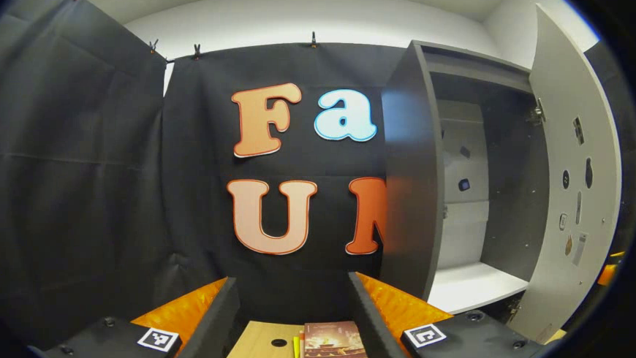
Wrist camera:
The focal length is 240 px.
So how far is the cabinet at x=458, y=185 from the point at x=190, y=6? Approximately 1.980 m.
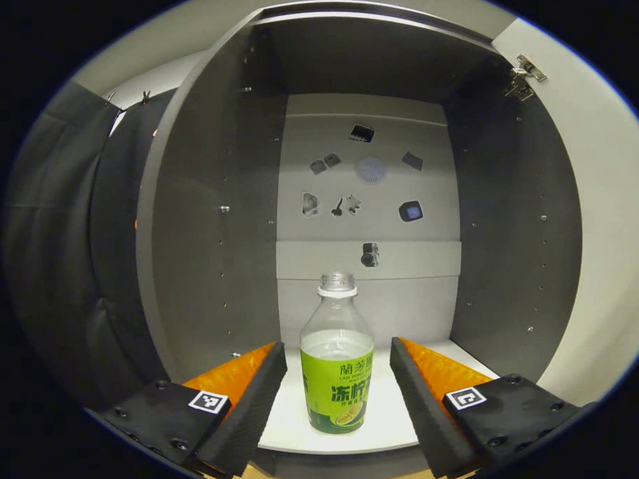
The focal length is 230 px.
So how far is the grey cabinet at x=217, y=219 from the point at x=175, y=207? Approximately 0.062 m.
